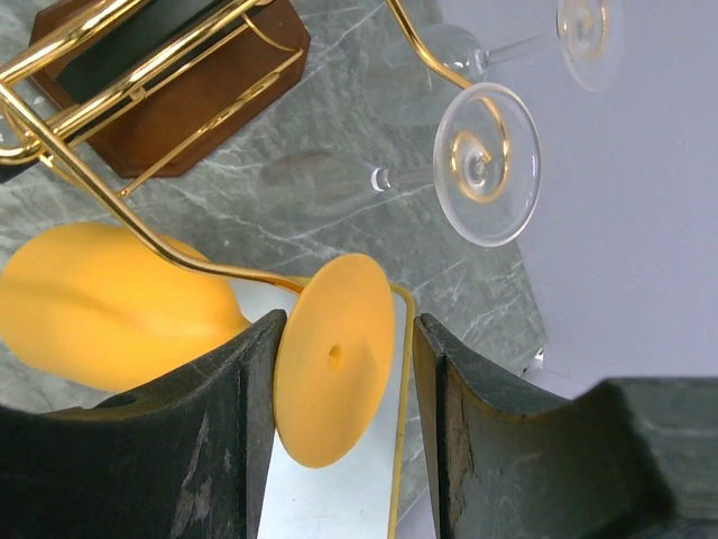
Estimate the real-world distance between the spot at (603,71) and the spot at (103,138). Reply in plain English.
34.3 centimeters or so.
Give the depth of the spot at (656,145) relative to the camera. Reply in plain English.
About 42.7 centimeters from the camera.
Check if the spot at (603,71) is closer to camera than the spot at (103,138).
yes
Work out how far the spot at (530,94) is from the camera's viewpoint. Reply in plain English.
Close to 49.7 centimeters.
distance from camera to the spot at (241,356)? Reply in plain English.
It's roughly 9.8 centimeters from the lens.
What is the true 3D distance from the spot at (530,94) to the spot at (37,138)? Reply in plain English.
Looks like 50.0 centimeters.
